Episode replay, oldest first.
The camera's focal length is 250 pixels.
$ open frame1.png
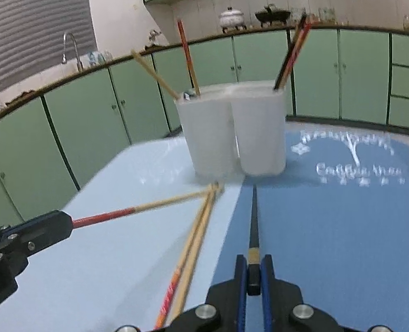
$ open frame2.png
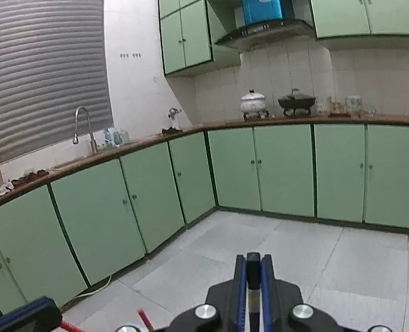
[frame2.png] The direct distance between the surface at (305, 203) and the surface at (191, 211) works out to 926 mm.
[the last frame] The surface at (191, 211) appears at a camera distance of 2083 mm.
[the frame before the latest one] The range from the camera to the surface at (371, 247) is 198 mm.
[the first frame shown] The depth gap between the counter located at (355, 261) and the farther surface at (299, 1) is 1653 mm.
